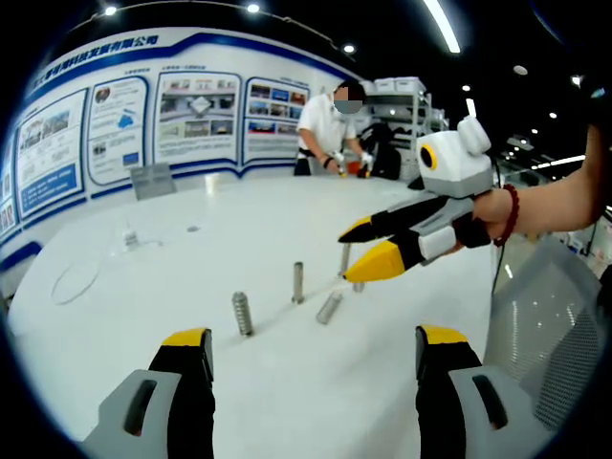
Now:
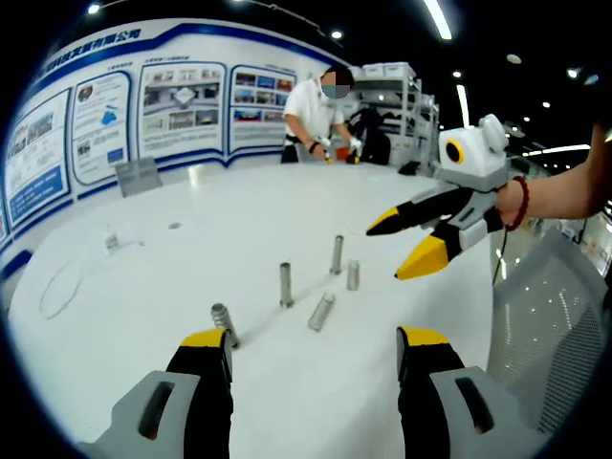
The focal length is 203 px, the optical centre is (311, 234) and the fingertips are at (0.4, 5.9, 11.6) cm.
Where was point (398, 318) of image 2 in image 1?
[399, 318]
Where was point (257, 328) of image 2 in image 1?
[270, 320]
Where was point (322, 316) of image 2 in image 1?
[330, 312]
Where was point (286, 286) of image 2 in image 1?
[298, 283]
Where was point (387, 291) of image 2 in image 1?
[390, 293]
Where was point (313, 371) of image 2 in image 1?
[319, 359]
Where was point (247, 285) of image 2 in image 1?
[261, 282]
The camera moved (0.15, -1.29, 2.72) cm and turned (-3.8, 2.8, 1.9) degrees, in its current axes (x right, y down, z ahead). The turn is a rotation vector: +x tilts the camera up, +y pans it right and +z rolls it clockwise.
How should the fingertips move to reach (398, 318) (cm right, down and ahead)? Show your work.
Match in image 1: (399, 318)
Lens distortion: too large to triangulate
Depth: about 21.2 cm
Right of the camera: about 10.4 cm
Down from the camera: about 10.0 cm
Offset = (right, down, depth) - fingertips = (10.4, 10.0, 21.2) - (0.4, 5.9, 11.6) = (10.0, 4.1, 9.6) cm
Would the fingertips close on that exact spot? no
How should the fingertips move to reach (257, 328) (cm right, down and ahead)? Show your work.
Match in image 1: (270, 320)
Lens distortion: too large to triangulate
Depth: about 19.6 cm
Right of the camera: about -5.7 cm
Down from the camera: about 10.0 cm
Offset = (right, down, depth) - fingertips = (-5.7, 10.0, 19.6) - (0.4, 5.9, 11.6) = (-6.1, 4.1, 8.0) cm
Would the fingertips close on that exact spot? no
